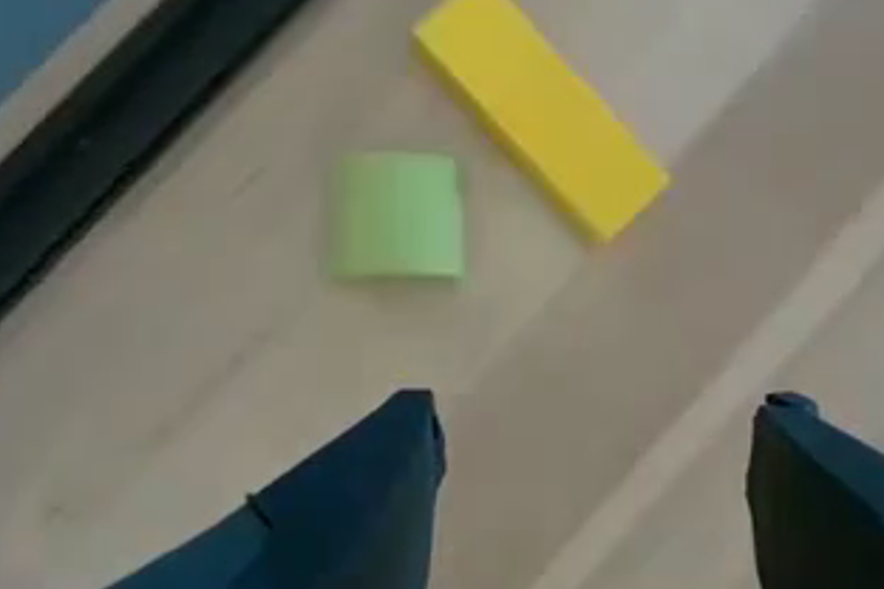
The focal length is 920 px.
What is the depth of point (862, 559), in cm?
7.5
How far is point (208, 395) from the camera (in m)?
0.23
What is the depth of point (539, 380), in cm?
24.2
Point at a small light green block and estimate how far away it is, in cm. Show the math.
Position in the image: (400, 216)
Edge pixels: (335, 215), (463, 215)
Apparent span = 463 − 335 = 128 px
True span ≈ 3.2 cm
Depth = focal length × true span ÷ apparent span = 920 × 3.2 ÷ 128 = 23.0 cm
